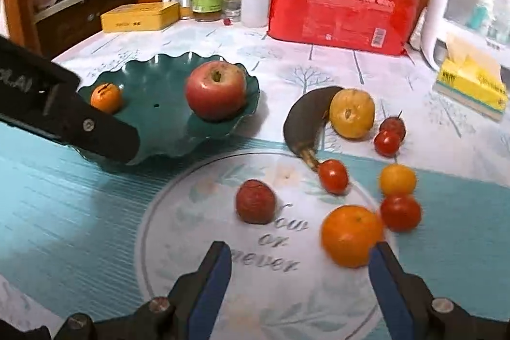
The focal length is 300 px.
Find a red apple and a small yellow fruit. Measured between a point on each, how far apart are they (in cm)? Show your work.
Red apple: at (216, 87), depth ≈ 27.8 cm
Small yellow fruit: at (353, 108), depth ≈ 30.0 cm
Gap across the image ≈ 14.0 cm
Depth gap = 30.0 - 27.8 = 2.2 cm
Distance = √(gap across the image² + depth gap²) = √(14.0² + 2.2²) = 14.2 cm
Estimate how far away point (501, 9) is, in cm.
46.5
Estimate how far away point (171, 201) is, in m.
0.232
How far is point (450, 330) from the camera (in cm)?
6.2
